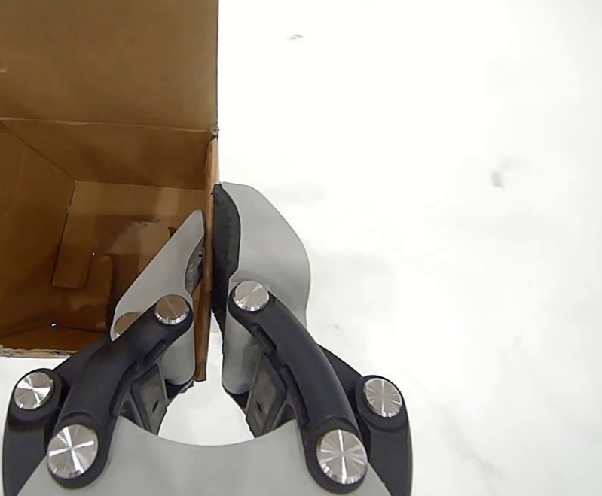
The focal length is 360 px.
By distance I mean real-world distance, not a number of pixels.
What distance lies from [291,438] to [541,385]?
214 mm

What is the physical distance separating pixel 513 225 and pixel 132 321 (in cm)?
23.1

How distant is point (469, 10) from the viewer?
0.257 meters

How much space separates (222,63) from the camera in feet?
0.790

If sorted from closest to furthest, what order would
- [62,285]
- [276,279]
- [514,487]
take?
[276,279], [62,285], [514,487]

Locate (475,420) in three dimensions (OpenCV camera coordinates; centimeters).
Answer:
(9.2, 9.4, 22.4)

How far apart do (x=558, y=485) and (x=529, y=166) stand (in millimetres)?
178

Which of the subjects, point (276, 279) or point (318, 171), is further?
point (318, 171)

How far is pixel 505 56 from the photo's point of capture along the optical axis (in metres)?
0.253

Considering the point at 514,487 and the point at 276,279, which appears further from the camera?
the point at 514,487

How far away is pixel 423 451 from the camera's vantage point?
220 millimetres

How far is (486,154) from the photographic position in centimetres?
24.4

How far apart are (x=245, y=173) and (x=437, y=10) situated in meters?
0.182

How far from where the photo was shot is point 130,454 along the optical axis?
58 mm

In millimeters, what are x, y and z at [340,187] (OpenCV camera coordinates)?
(22, -37, 235)

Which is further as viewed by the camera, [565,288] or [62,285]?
[565,288]

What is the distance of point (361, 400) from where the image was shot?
7.6 centimetres

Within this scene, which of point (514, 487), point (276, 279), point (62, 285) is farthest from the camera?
point (514, 487)

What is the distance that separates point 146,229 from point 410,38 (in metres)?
0.222

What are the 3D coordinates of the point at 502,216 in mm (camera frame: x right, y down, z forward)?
(118, -19, 239)

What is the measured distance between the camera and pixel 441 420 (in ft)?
0.732

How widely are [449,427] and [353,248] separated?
0.109 meters

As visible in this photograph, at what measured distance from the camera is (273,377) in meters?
0.078
